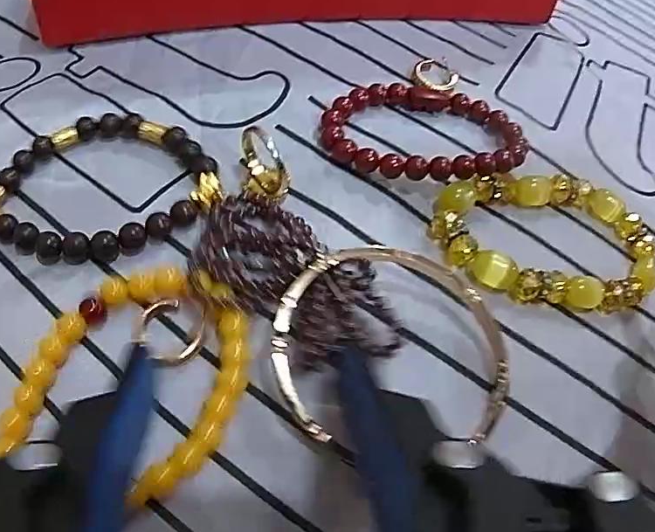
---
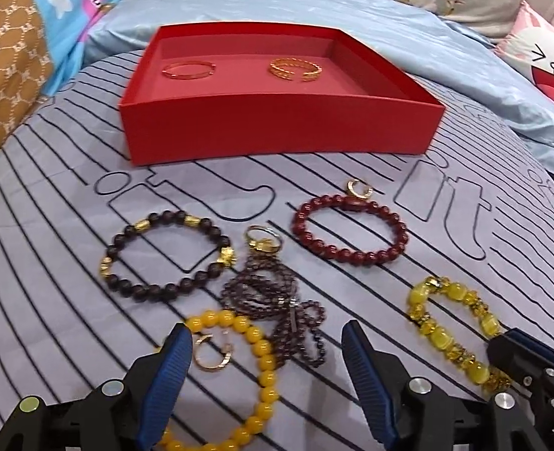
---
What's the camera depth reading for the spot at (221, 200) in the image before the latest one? Depth: 5.9 inches.
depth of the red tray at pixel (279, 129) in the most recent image It's 7.8 inches away.
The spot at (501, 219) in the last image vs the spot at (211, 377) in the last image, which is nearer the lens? The spot at (211, 377) in the last image is nearer.
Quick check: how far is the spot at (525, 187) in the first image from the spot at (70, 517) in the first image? It's about 6.2 inches.
